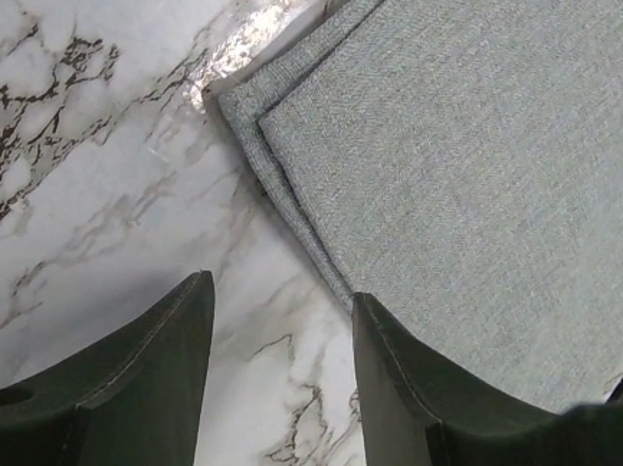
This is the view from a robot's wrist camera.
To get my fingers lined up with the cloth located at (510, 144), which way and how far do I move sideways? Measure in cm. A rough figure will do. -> right by 9 cm
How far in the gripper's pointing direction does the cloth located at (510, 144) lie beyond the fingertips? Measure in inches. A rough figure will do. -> 3 in
